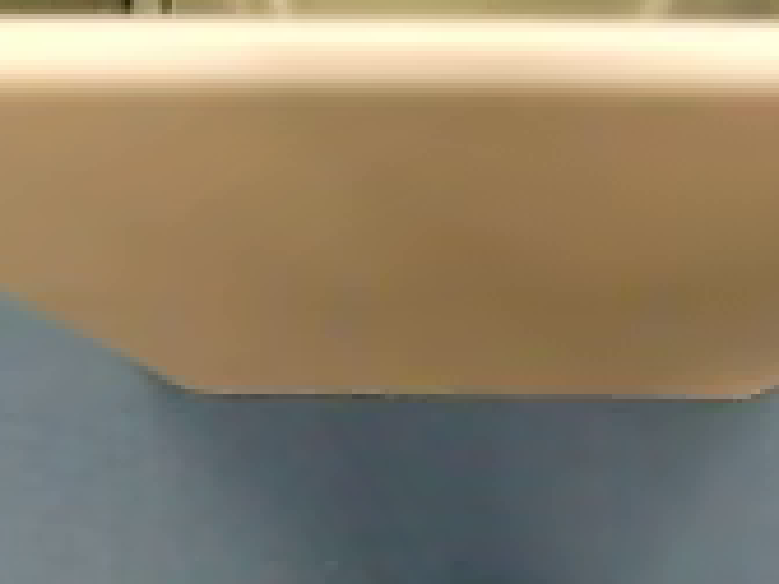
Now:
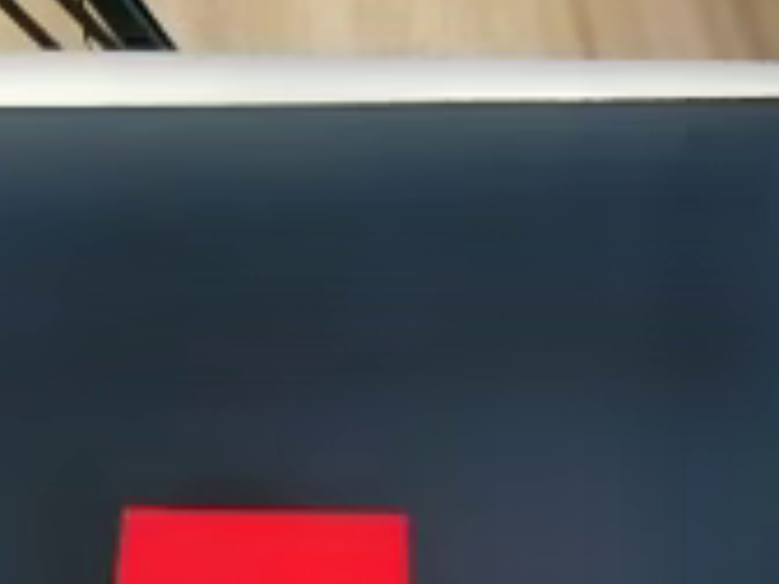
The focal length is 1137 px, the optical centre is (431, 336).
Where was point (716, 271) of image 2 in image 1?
out of view
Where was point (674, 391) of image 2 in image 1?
out of view
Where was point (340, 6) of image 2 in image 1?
out of view
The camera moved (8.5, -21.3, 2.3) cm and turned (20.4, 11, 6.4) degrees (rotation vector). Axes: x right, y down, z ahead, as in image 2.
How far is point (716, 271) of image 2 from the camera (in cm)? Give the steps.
Match in image 1: out of view, so can't triangulate
Estimated depth ≈ 20.5 cm
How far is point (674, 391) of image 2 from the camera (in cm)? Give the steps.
Match in image 1: out of view, so can't triangulate
Estimated depth ≈ 19.6 cm
